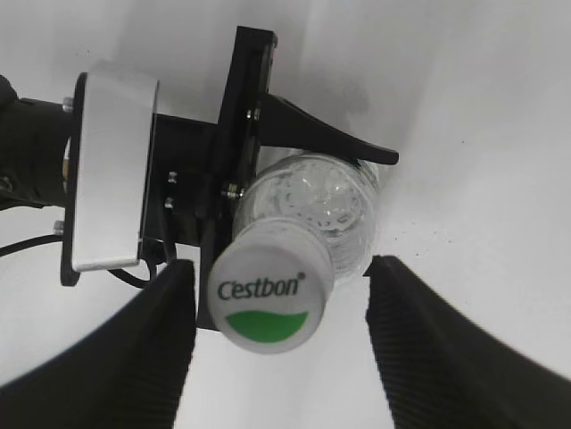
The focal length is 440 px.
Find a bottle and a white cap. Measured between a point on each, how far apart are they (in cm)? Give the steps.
Bottle: at (278, 263), depth ≈ 7.9 cm
White cap: at (270, 283), depth ≈ 7.9 cm
Gap in the image plane ≈ 0.4 cm
Depth gap = 7.9 − 7.9 = 0.0 cm
Total distance = √(gap in the image plane² + depth gap²) = √(0.4² + 0.0²) = 0.4 cm
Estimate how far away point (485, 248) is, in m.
0.179
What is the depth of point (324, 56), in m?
0.186
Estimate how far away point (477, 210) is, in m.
0.177
